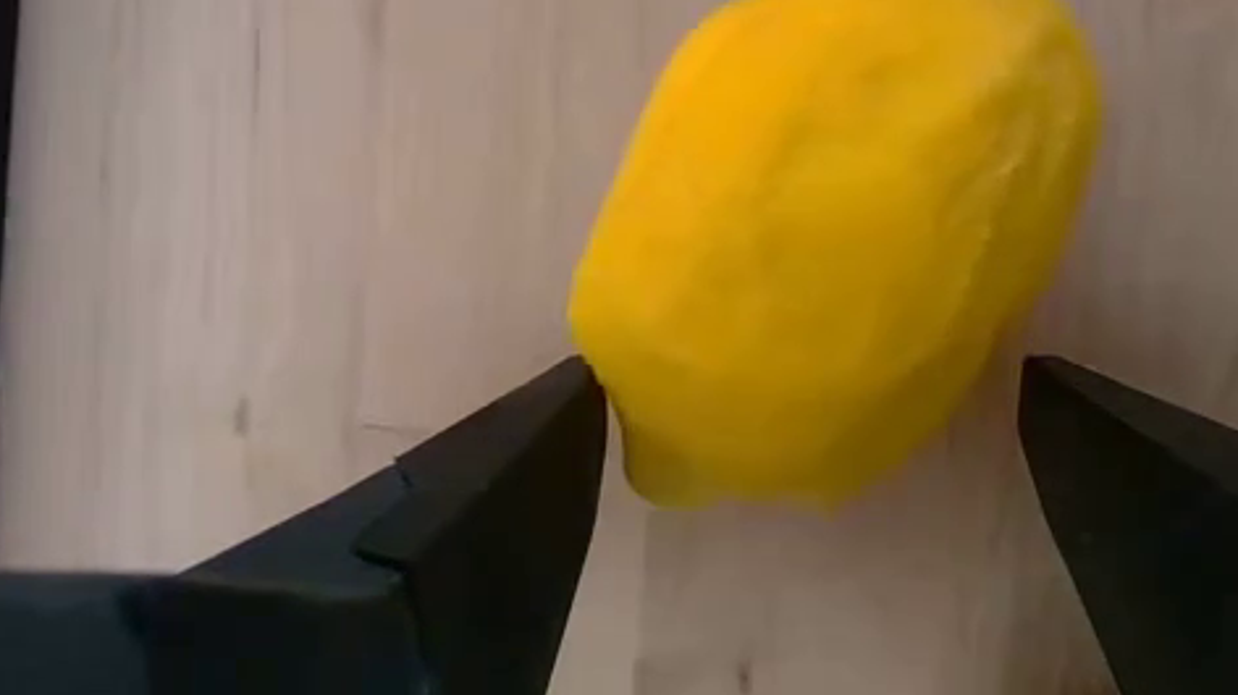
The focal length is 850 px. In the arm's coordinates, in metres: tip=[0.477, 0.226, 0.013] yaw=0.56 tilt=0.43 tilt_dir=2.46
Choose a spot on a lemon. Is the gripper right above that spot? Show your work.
Lemon: pixel (832, 221)
Spot straight below the gripper: (825, 405)
Offset right in the picture ≈ 0.002 m
Offset up in the picture ≈ 0.021 m
Picture right, in the arm's axes = (cos(yaw), sin(yaw)) = (cos(0.56), sin(0.56)) = (0.847, 0.531)
Picture up, in the arm's axes = (-sin(yaw), cos(yaw)) = (-0.531, 0.847)
Move = offset right × picture right + offset up × picture up = 0.002 × (0.847, 0.531) + 0.021 × (-0.531, 0.847) = (-0.009, 0.019) m
Target = tip + move = (0.477, 0.226) + (-0.009, 0.019) = (0.468, 0.245) m
Length of the move = √((-0.009)² + 0.019²) = 0.021 m
Lined up (within 0.02 m)? 0.021 ≥ 0.02, so no
